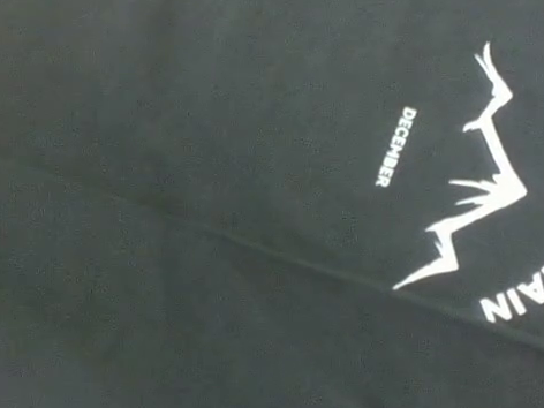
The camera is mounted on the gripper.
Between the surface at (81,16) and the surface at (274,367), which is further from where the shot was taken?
surface at (81,16)
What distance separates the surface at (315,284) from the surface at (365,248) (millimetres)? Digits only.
19
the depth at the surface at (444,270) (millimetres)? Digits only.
314
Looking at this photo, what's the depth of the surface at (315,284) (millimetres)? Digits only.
315
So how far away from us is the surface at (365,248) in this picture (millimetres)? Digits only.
317
